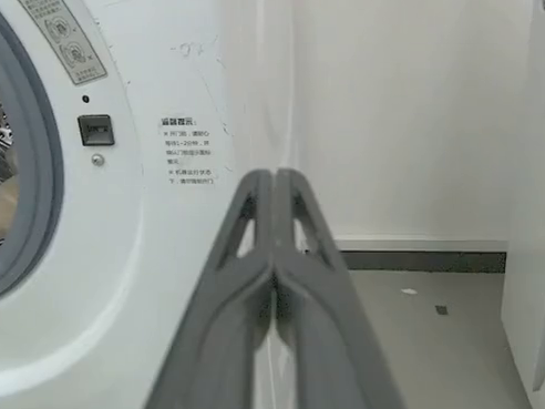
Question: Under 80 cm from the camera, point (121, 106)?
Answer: Yep

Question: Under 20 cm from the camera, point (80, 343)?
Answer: Nope

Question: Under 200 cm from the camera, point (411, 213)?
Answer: Yep

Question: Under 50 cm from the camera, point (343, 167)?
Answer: Nope

